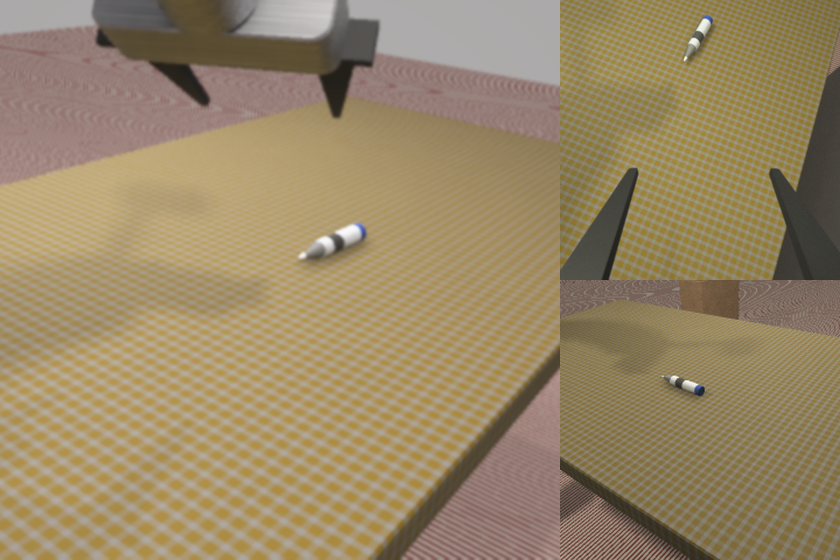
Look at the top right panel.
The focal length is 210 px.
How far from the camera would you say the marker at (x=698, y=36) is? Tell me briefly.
About 33.6 cm from the camera.
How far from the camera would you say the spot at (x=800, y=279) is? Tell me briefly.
About 66.9 cm from the camera.
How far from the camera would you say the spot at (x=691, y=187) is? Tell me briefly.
About 29.0 cm from the camera.
